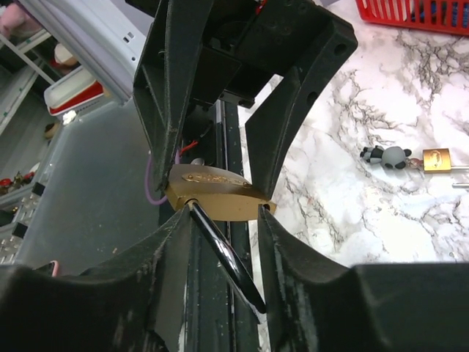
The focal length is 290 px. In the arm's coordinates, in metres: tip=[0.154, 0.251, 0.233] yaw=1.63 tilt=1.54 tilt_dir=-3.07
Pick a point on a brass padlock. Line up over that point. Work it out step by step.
Brass padlock: pixel (225, 194)
Where the gripper would land: (314, 311)
Gap right in the image ≈ -0.001 m
Gap up in the image ≈ 0.015 m
Image right, in the arm's axes = (cos(yaw), sin(yaw)) = (cos(1.63), sin(1.63)) = (-0.059, 0.998)
Image up, in the arm's axes = (-sin(yaw), cos(yaw)) = (-0.998, -0.059)
Move = gap right × image right + gap up × image up = -0.001 × (-0.059, 0.998) + 0.015 × (-0.998, -0.059) = (-0.015, -0.002) m
Goal = tip + move = (0.154, 0.251) + (-0.015, -0.002) = (0.139, 0.249) m
Distance to move = √((-0.015)² + (-0.002)²) = 0.015 m
Lined up before moving (within 0.02 m)? 0.015 < 0.02, so yes
